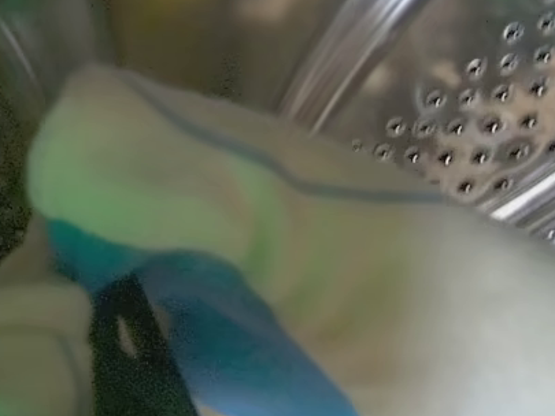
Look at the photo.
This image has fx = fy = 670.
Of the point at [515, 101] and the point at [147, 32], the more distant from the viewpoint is the point at [515, 101].
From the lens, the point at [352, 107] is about 0.308 m away.
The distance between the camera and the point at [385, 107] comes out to 0.314 m.
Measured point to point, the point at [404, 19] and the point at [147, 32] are 0.106 m apart.
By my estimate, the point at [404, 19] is 0.294 m from the camera.
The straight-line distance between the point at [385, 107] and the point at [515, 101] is 0.057 m.
